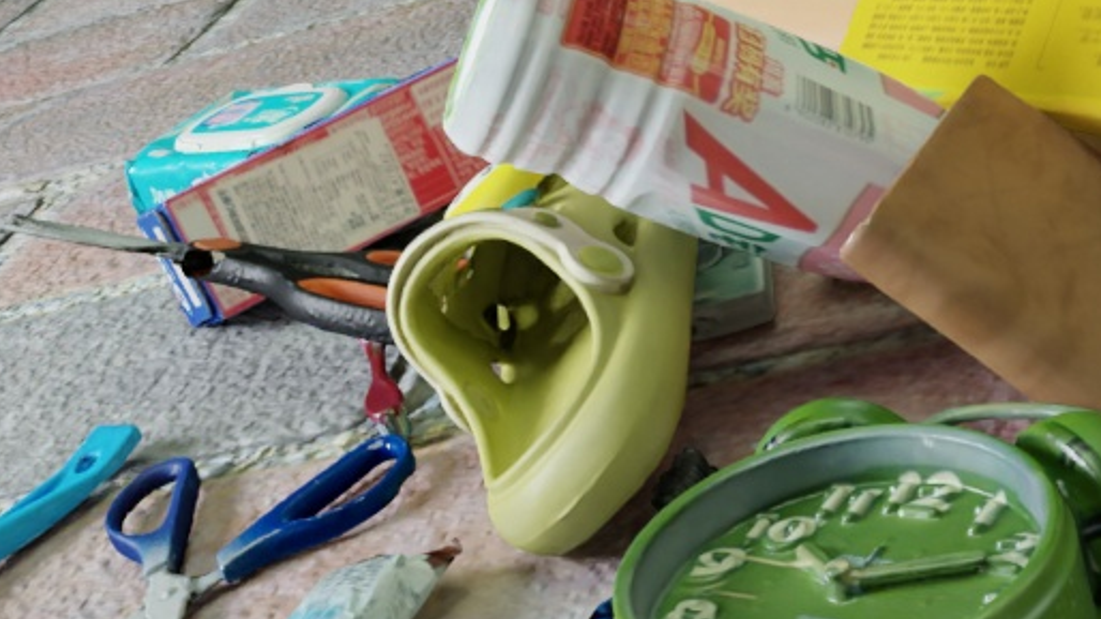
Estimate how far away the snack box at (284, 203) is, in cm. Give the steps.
Opposite edges: (167, 276), (481, 169)
Real size ≈ 14.3 cm
Size in pixels = √((481 - 167)² + (276 - 169)²) = 332 px
Focal length ≈ 1970 px
Depth = focal length × real size / size in pixels = 1970 × 14.3 / 332 = 84.9 cm
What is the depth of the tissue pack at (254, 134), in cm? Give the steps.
Opposite edges: (136, 211), (391, 79)
Real size ≈ 13.8 cm
Size in pixels = √((391 - 136)² + (211 - 79)²) = 287 px
Depth = focal length × real size / size in pixels = 1970 × 13.8 / 287 = 94.7 cm
